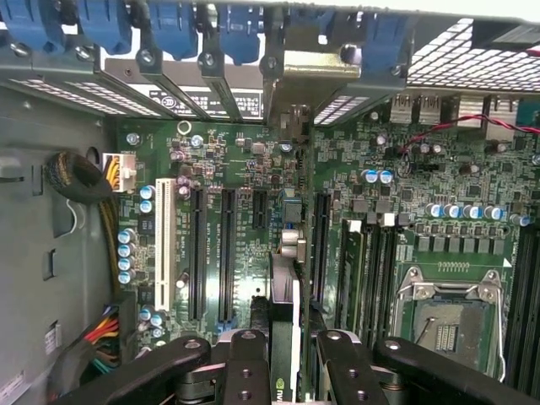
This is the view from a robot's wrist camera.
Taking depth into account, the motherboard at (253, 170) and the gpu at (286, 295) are 10.8 cm apart.
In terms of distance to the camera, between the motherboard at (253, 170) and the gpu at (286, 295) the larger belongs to the motherboard.
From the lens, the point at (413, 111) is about 20.4 cm away.
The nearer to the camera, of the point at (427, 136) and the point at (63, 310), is the point at (63, 310).
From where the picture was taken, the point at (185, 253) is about 22.3 cm away.
